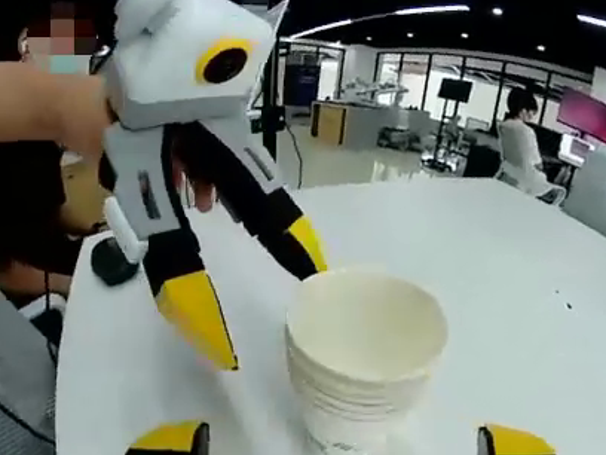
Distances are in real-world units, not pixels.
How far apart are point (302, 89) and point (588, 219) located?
5561mm

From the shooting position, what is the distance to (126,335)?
10.50 inches

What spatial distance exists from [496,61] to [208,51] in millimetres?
5930

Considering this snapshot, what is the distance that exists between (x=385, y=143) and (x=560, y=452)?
5193 mm

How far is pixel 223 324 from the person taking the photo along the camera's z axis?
0.439ft

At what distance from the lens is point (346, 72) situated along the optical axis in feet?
18.885

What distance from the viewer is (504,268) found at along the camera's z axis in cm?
40.6

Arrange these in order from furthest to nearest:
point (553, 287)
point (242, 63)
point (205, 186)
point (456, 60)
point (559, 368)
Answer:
point (456, 60)
point (553, 287)
point (559, 368)
point (205, 186)
point (242, 63)

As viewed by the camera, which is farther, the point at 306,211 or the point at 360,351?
the point at 306,211

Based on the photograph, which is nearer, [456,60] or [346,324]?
[346,324]

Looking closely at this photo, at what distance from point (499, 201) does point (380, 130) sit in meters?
4.465

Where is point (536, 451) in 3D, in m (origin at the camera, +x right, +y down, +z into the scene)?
(0.070, 0.065, 0.056)

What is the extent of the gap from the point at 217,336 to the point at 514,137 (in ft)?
7.160

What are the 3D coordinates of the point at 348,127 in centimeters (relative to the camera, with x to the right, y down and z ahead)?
(66.7, -158.7, 470.6)

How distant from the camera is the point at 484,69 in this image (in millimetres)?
4293

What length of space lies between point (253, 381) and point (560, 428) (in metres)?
0.276

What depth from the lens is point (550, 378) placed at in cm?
21.1

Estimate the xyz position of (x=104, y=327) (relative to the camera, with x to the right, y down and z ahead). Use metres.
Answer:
(-0.215, 0.095, 0.272)

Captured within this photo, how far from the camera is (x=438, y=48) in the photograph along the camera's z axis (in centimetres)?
475.6

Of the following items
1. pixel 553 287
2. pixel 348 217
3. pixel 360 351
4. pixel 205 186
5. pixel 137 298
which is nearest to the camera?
pixel 360 351

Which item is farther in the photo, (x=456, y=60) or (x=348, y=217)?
(x=456, y=60)

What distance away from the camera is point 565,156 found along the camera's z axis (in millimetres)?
2023

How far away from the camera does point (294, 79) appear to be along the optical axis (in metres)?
5.628
